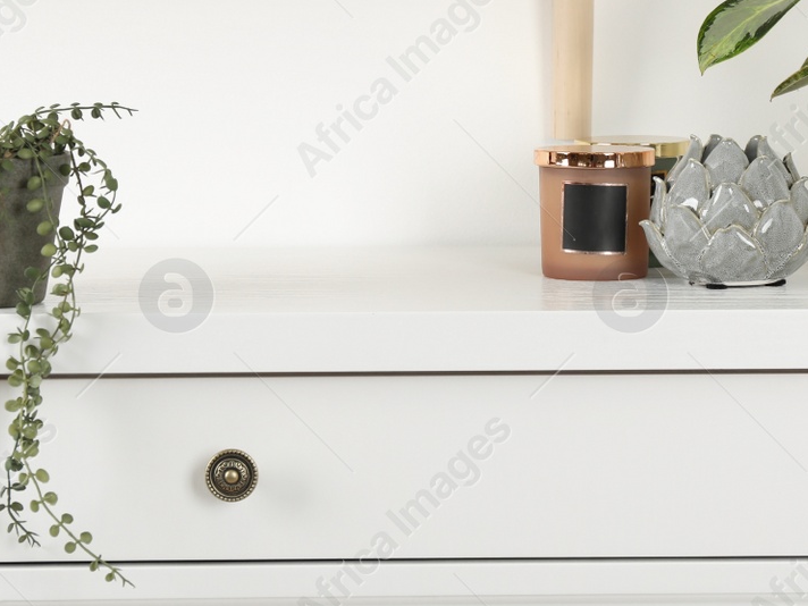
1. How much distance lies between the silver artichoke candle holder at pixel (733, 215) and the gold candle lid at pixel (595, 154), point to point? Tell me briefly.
My estimate is 11 cm.
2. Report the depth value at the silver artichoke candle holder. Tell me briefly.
Approximately 134 cm.
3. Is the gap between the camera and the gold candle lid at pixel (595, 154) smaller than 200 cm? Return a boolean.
True
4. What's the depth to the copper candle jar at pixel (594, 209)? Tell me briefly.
I'd estimate 140 cm.
